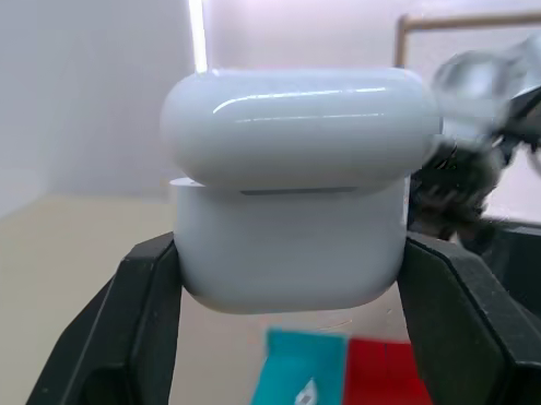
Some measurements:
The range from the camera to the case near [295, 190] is 3 inches.
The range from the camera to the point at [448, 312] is 3 inches.
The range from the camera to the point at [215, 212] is 3 inches.
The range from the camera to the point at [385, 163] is 3 inches.
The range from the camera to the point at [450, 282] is 3 inches.
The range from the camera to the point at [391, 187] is 3 inches.
